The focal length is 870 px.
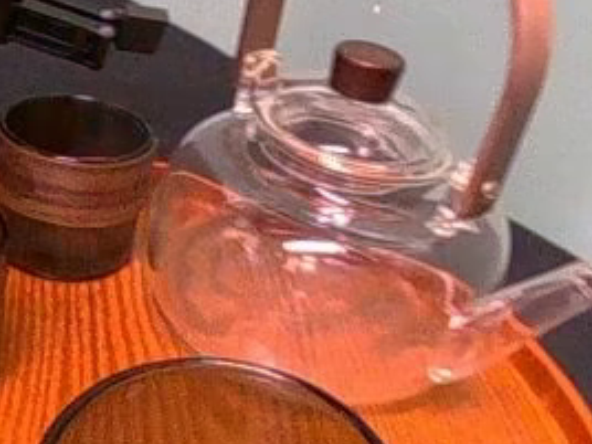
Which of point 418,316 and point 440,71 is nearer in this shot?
point 418,316

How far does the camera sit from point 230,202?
0.31 metres

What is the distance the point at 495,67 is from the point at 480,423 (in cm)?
25.5

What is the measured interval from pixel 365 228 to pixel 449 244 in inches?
1.21

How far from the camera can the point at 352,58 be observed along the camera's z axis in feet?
1.04

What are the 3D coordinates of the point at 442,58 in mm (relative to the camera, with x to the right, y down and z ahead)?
(87, -99, 555)

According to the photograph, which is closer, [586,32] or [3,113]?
[3,113]

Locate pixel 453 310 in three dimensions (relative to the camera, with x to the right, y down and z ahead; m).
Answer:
(0.054, 0.031, 0.312)

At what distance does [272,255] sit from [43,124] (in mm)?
146

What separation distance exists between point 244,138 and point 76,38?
7.6 centimetres

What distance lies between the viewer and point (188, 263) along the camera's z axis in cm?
31.9

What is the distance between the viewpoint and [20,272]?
14.34 inches

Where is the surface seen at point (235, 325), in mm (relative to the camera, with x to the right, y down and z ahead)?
(-22, 38, 314)

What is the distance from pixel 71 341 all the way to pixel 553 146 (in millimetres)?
308

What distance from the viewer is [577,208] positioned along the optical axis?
0.51 m

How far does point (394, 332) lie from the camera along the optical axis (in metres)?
0.31

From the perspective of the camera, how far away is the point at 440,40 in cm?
55.4

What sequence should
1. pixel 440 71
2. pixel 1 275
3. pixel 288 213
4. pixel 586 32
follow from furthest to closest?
pixel 440 71 > pixel 586 32 > pixel 288 213 > pixel 1 275

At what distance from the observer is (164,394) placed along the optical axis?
18.3 centimetres

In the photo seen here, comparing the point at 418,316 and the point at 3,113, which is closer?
the point at 418,316

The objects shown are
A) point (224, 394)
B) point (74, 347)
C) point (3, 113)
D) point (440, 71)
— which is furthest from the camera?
point (440, 71)

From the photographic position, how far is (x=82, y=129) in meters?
0.40

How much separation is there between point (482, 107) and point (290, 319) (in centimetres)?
27.9
